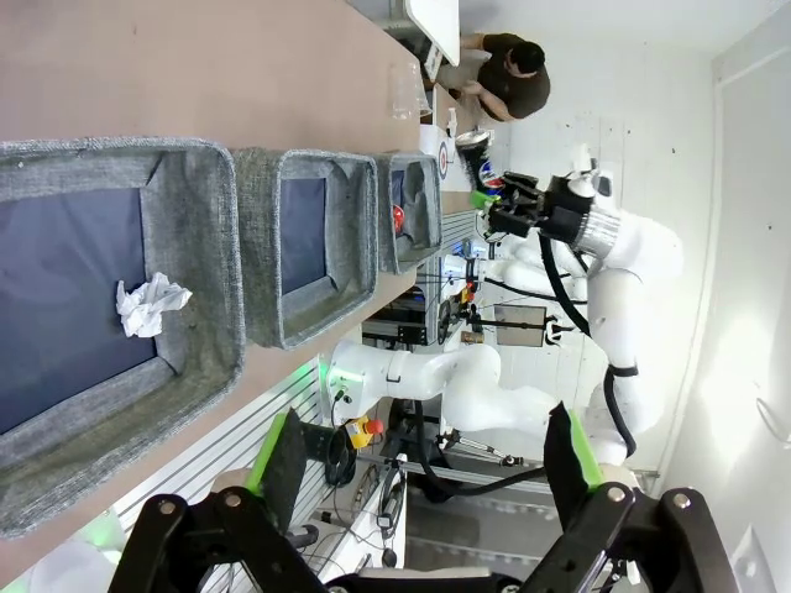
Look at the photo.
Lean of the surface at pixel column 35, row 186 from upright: 76°
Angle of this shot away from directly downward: 71°
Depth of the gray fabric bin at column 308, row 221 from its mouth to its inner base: 8 cm
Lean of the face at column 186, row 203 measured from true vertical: 0°
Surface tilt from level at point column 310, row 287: 9°
